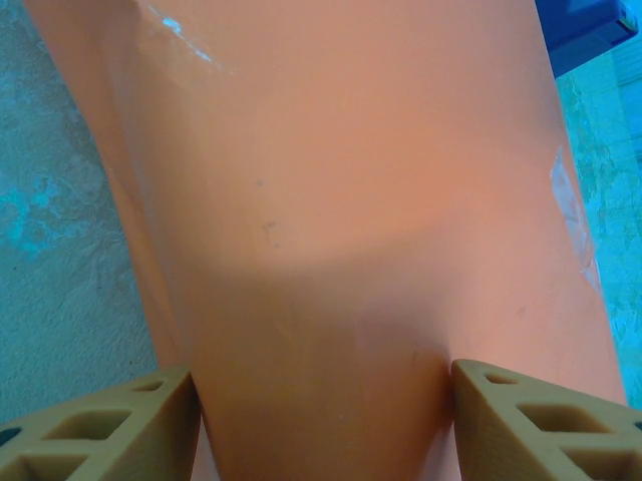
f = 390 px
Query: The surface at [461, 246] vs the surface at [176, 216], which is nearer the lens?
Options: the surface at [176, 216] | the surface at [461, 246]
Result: the surface at [176, 216]
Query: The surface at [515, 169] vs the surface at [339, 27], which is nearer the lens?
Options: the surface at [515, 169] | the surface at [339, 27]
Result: the surface at [339, 27]
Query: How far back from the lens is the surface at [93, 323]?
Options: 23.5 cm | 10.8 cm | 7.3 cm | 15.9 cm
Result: 10.8 cm
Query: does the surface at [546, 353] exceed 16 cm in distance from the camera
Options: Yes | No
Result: No
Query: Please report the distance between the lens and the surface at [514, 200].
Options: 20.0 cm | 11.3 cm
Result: 11.3 cm
